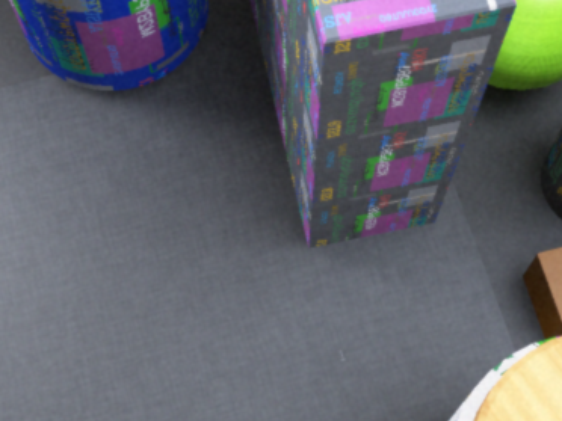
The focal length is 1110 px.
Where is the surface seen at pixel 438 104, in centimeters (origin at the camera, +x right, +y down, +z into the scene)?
(5.0, -3.3, 35.4)

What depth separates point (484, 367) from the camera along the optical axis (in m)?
0.441

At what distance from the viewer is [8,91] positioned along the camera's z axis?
1.591 feet

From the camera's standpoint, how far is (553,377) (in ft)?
1.023

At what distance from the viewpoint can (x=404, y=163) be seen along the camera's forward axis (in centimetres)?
39.4

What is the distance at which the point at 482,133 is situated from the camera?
0.478 metres

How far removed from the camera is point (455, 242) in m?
0.460

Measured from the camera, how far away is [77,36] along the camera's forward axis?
43.6cm

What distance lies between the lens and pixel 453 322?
0.448 m

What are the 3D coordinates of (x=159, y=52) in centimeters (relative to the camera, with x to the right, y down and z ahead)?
(-5.0, -6.6, 46.1)

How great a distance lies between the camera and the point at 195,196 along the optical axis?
467 millimetres
